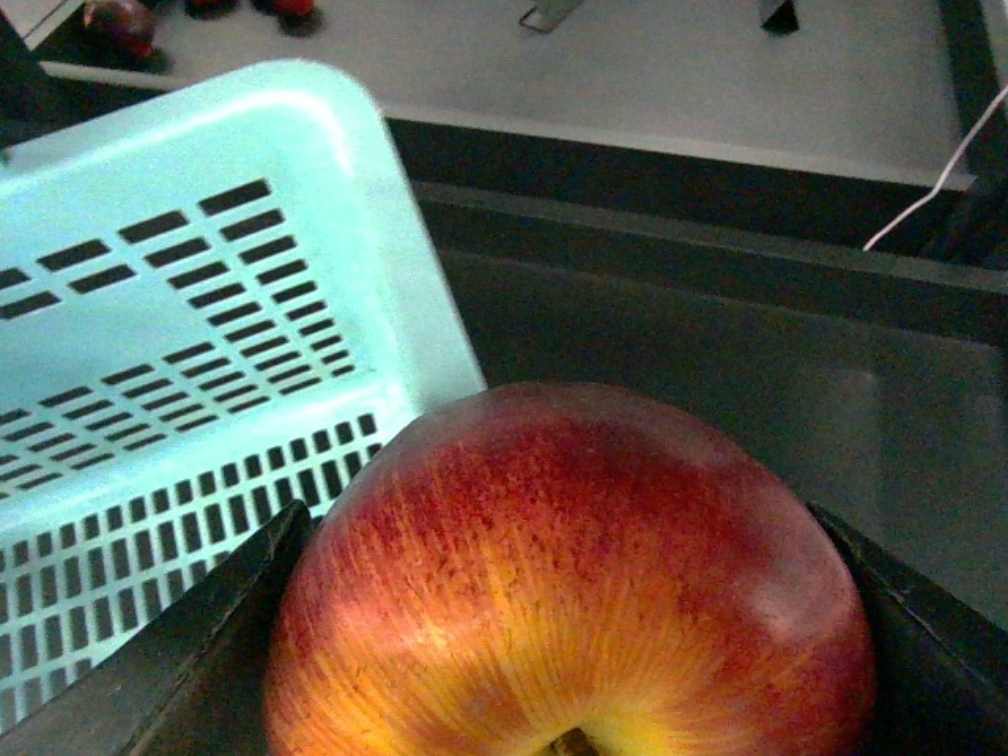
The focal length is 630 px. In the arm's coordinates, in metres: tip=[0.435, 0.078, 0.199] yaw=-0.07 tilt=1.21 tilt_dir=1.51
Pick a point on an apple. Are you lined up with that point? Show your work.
Apple: pixel (567, 585)
Where the gripper would land if it went straight down: (553, 526)
Error right in the picture ~ 0.000 m
Error up in the picture ~ -0.022 m
Picture right, in the arm's axes = (cos(yaw), sin(yaw)) = (cos(-0.07), sin(-0.07)) = (0.998, -0.070)
Picture up, in the arm's axes = (-sin(yaw), cos(yaw)) = (0.070, 0.998)
Move = error right * picture right + error up * picture up = 0.000 * (0.998, -0.070) + (-0.022) * (0.070, 0.998) = (-0.002, -0.022) m
New position = tip + move = (0.435, 0.078) + (-0.002, -0.022) = (0.433, 0.056) m
Length of the move = sqrt((-0.002)**2 + (-0.022)**2) = 0.022 m
Lined up (within 0.02 m)? 0.022 >= 0.02, so no
